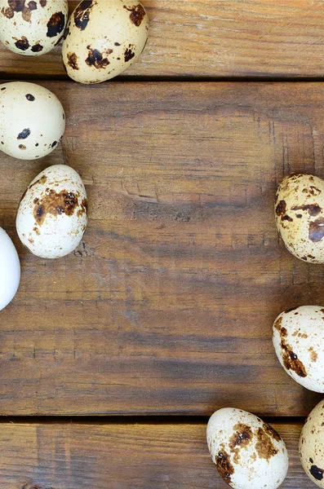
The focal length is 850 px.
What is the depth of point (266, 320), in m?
0.311
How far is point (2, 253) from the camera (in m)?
0.294
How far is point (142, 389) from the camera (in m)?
0.311
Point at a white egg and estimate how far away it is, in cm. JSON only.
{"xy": [53, 213], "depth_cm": 29.0}
